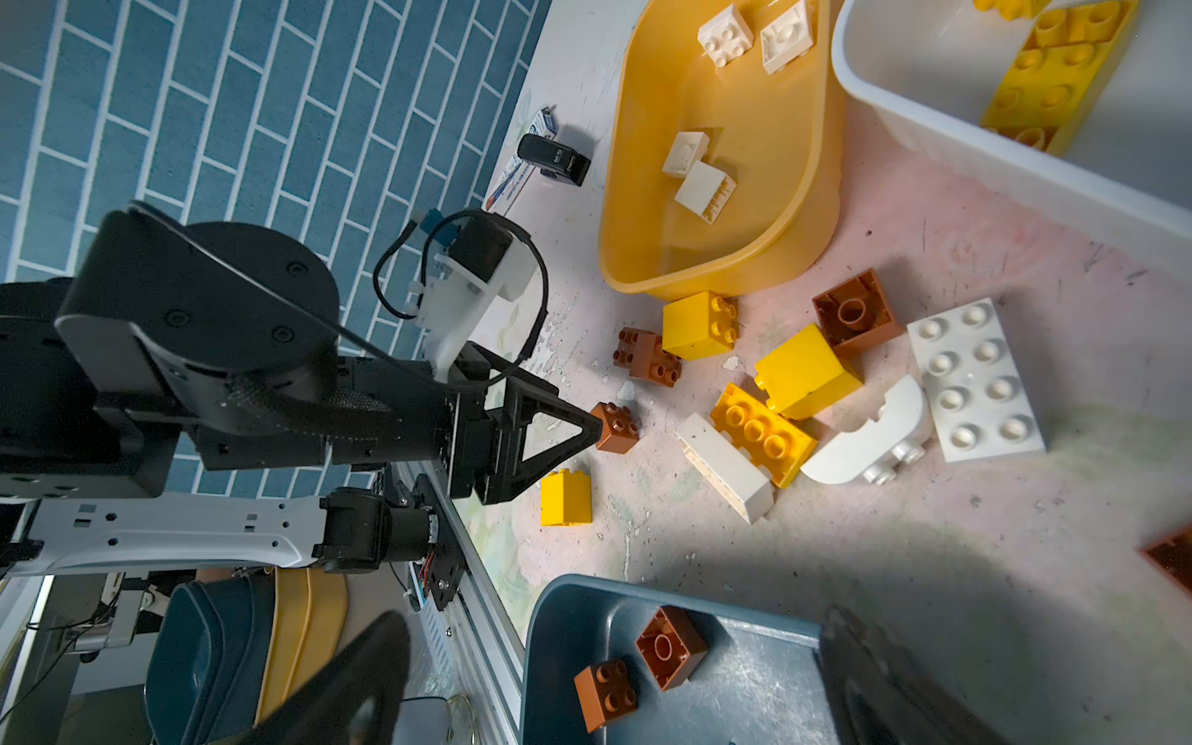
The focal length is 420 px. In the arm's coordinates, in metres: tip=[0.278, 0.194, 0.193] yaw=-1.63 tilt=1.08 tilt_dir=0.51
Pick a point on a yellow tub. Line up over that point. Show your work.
Yellow tub: at (772, 120)
Where the gripper would land: (855, 590)
Gap right in the image: about 0.009 m, ignoring height (the point only appears left of the landing spot because of the viewpoint)
Gap up in the image: about 0.293 m
Image right, in the arm's axes = (cos(yaw), sin(yaw)) = (cos(-1.63), sin(-1.63)) = (-0.059, -0.998)
Image up, in the arm's axes = (-sin(yaw), cos(yaw)) = (0.998, -0.059)
Move = gap right * image right + gap up * image up = 0.009 * (-0.059, -0.998) + 0.293 * (0.998, -0.059) = (0.292, -0.026) m
Target = tip + move = (0.278, 0.194) + (0.292, -0.026) = (0.570, 0.168) m
Length of the move = sqrt(0.292^2 + (-0.026)^2) = 0.293 m
Lined up to begin with (within 0.02 m)? 0.293 >= 0.02, so no
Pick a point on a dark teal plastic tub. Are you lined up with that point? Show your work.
Dark teal plastic tub: at (751, 696)
Where the gripper would land: (855, 590)
Gap right in the image: about -0.065 m
Gap up in the image: about -0.054 m
Image right, in the arm's axes = (cos(yaw), sin(yaw)) = (cos(-1.63), sin(-1.63)) = (-0.059, -0.998)
Image up, in the arm's axes = (-sin(yaw), cos(yaw)) = (0.998, -0.059)
Move = gap right * image right + gap up * image up = -0.065 * (-0.059, -0.998) + (-0.054) * (0.998, -0.059) = (-0.050, 0.068) m
Target = tip + move = (0.278, 0.194) + (-0.050, 0.068) = (0.228, 0.262) m
Length of the move = sqrt((-0.050)^2 + 0.068^2) = 0.084 m
Lined up (within 0.02 m)? 0.084 >= 0.02, so no
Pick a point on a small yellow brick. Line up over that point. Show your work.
Small yellow brick: at (701, 316)
Where the gripper would land: (855, 590)
Gap right in the image: about -0.050 m
Gap up in the image: about 0.154 m
Image right, in the arm's axes = (cos(yaw), sin(yaw)) = (cos(-1.63), sin(-1.63)) = (-0.059, -0.998)
Image up, in the arm's axes = (-sin(yaw), cos(yaw)) = (0.998, -0.059)
Move = gap right * image right + gap up * image up = -0.050 * (-0.059, -0.998) + 0.154 * (0.998, -0.059) = (0.157, 0.041) m
Target = tip + move = (0.278, 0.194) + (0.157, 0.041) = (0.435, 0.235) m
Length of the move = sqrt(0.157^2 + 0.041^2) = 0.162 m
Lined up to begin with (within 0.02 m)? 0.162 >= 0.02, so no
